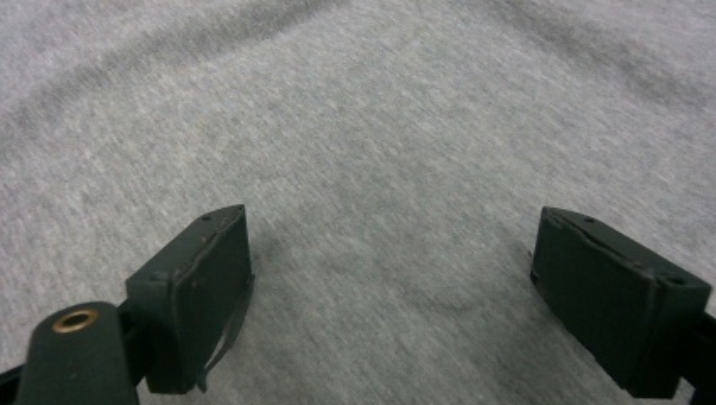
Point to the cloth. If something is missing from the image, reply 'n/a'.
(363,127)

